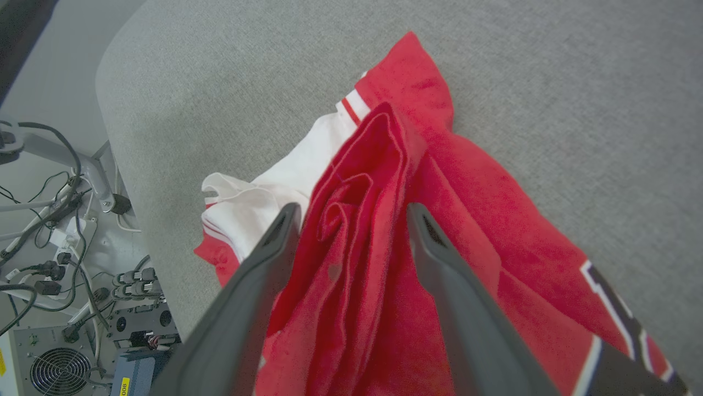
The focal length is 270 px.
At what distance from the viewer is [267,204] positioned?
166mm

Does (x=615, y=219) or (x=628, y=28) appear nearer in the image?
(x=615, y=219)

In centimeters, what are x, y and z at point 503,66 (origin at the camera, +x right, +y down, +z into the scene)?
(9.6, -7.8, 16.3)

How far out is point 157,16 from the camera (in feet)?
1.107

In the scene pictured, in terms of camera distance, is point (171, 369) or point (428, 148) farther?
point (428, 148)

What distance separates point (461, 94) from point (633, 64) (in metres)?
0.095

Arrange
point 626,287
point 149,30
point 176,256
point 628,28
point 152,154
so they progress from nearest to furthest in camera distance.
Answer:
point 626,287, point 628,28, point 176,256, point 152,154, point 149,30

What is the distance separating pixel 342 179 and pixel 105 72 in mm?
447

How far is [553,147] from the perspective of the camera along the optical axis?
0.456ft

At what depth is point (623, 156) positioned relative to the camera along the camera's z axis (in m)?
0.128

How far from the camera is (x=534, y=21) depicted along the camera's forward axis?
0.554 feet

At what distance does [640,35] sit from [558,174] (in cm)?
10.8

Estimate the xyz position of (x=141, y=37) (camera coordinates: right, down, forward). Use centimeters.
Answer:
(-26.7, -19.9, 33.6)

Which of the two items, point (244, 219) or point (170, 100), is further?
point (170, 100)

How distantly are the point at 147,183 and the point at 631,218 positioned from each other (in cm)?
35.1

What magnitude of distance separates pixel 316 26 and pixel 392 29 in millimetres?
69

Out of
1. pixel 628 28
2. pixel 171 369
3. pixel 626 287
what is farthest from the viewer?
pixel 628 28

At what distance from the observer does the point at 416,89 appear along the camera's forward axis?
146 millimetres

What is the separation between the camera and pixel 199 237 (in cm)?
20.5

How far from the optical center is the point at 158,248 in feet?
0.732

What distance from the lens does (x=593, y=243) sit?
120 mm

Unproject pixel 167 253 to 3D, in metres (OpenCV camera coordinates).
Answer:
(-0.149, 0.050, 0.217)

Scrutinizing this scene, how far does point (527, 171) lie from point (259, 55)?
8.90 inches
